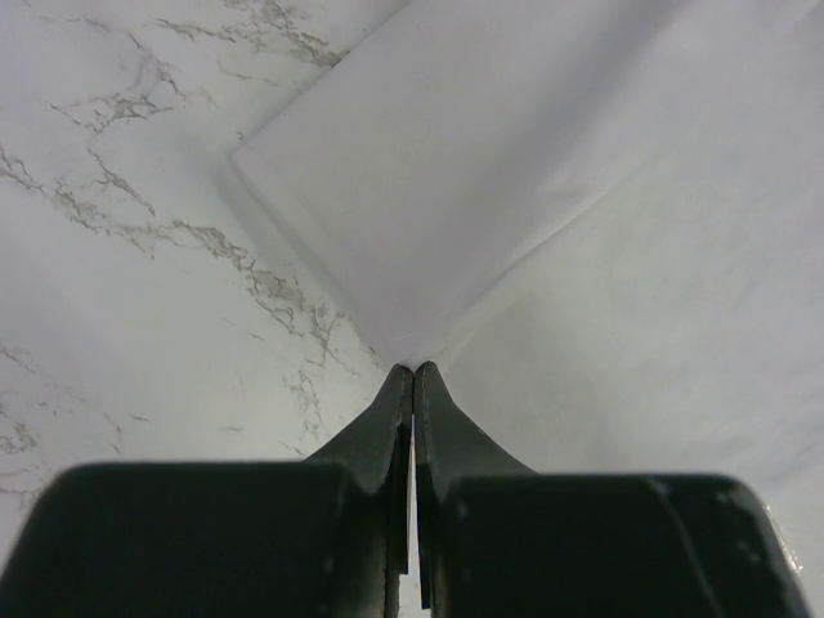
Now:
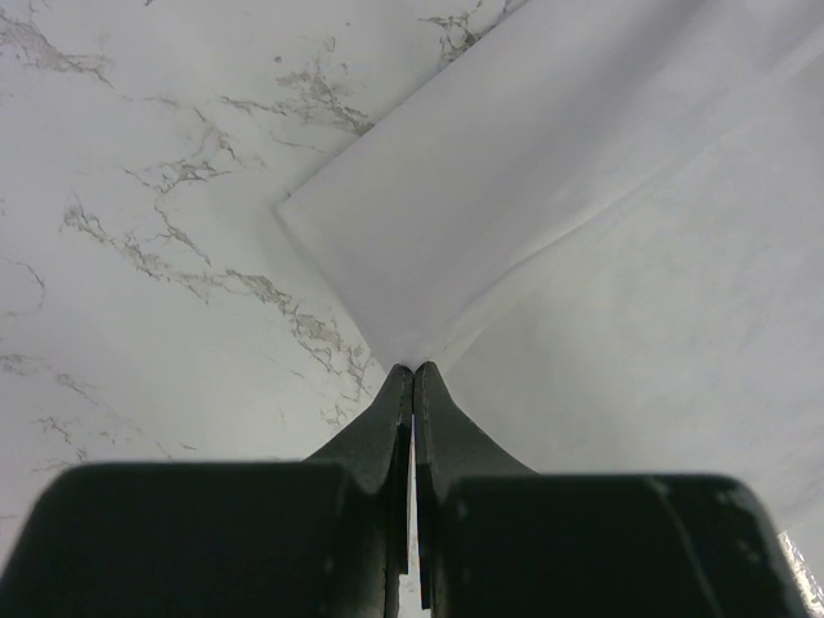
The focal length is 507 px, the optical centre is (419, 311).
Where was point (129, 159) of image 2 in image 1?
[54, 92]
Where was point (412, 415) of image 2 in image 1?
on the gripper
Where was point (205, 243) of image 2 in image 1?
[148, 191]
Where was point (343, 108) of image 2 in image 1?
[299, 35]
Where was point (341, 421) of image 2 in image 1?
[307, 390]
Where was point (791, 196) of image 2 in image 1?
[797, 138]
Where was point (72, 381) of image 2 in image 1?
[4, 347]
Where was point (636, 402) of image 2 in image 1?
[625, 365]
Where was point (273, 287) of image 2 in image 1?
[226, 240]
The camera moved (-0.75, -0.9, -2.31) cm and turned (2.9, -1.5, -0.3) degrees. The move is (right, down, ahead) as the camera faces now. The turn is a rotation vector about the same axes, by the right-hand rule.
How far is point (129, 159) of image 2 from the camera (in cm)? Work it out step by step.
Same point in image 1: (54, 92)
Lens distortion: small
With the camera's turn undone = (54, 92) rotated by (-2.9, 1.5, 0.3) degrees = (82, 124)
Parallax in x = 82 - 129 = -47 px
Pixels from centre = 82 - 419 = -337 px
Depth = (focal length × move right - pixels from centre × move ahead) / parallax = (507 × (-0.75) - (-337) × (-2.31)) / (-47) = (-380.25 - 778.47) / (-47) = -1158.72 / (-47) = 24.7 cm
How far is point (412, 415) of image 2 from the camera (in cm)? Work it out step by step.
Same point in image 1: it moves with the camera, so can't triangulate
Estimated depth ≈ 10.6 cm
